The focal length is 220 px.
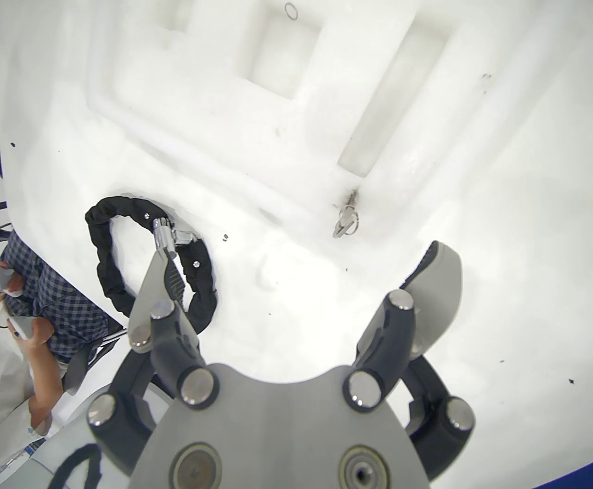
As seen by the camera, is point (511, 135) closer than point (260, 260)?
Yes

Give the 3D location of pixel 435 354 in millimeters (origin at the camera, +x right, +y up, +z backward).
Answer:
(150, -123, -218)

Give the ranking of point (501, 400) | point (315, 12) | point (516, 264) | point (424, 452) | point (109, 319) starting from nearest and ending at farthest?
1. point (424, 452)
2. point (315, 12)
3. point (516, 264)
4. point (501, 400)
5. point (109, 319)

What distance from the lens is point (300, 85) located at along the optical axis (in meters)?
0.143

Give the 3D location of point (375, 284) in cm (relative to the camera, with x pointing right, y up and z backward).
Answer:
(8.2, -4.6, -21.2)

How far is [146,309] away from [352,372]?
0.083 meters

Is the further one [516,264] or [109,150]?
[109,150]

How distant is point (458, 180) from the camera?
13.4 cm

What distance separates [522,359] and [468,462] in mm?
203

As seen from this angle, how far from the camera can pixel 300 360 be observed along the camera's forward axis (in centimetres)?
28.3

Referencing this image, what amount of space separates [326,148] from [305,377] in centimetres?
28.9

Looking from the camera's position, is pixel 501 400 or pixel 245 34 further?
pixel 501 400

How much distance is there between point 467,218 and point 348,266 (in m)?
0.105

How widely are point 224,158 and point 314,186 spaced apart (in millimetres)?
75

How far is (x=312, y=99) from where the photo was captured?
14.5 cm

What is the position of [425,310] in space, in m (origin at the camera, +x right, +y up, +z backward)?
(0.051, -0.028, -0.081)

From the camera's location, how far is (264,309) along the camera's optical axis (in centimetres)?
26.8

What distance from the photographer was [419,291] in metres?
0.083

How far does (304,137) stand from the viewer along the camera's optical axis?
15.5 centimetres

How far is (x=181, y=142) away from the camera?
0.579 ft

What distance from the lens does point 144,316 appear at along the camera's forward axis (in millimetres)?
87

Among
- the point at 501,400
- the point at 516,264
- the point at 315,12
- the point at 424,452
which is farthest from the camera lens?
the point at 501,400

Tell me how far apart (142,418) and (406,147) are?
0.182m
